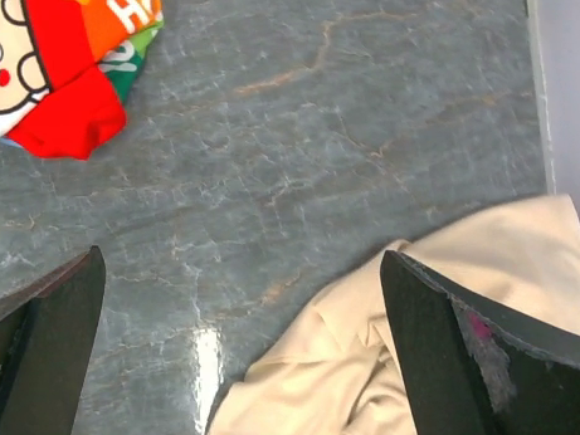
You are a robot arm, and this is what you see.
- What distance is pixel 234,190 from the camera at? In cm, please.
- About 39.6 cm
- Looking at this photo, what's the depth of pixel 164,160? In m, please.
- About 0.383 m
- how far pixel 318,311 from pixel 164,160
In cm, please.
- About 17.0 cm
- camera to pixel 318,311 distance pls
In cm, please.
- About 39.1 cm
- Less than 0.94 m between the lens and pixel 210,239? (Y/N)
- Y
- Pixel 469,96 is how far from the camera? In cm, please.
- About 46.2 cm
